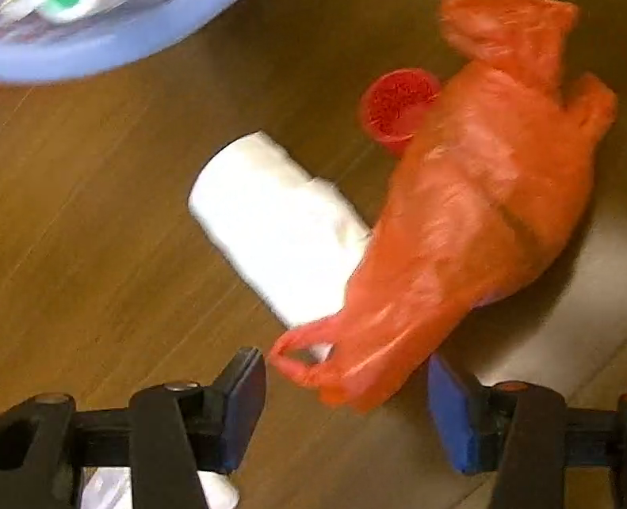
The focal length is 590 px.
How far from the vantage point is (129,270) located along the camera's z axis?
30.9cm

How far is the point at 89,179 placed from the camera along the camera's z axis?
1.114 ft

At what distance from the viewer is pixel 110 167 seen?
1.088ft

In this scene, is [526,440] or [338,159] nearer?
[526,440]

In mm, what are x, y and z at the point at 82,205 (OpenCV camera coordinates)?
(-138, -28, 336)

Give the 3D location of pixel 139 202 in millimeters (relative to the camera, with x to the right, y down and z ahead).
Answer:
(-95, -28, 315)

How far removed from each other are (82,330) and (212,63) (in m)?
0.166

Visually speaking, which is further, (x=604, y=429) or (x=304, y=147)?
(x=304, y=147)

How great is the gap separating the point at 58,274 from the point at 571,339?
28.2 centimetres

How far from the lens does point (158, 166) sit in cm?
31.4

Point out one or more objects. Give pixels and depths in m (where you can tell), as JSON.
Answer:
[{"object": "orange plastic bag", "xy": [483, 204]}, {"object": "white paper roll", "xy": [285, 220]}, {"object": "basket", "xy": [111, 54]}, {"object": "red cap", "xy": [396, 105], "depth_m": 0.251}]

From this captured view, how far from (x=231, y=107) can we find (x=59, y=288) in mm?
150

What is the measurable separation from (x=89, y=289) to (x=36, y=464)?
0.260m

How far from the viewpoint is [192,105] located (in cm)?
31.2

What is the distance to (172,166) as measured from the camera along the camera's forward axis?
1.017ft

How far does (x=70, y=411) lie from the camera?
0.304ft

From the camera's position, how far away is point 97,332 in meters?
0.312
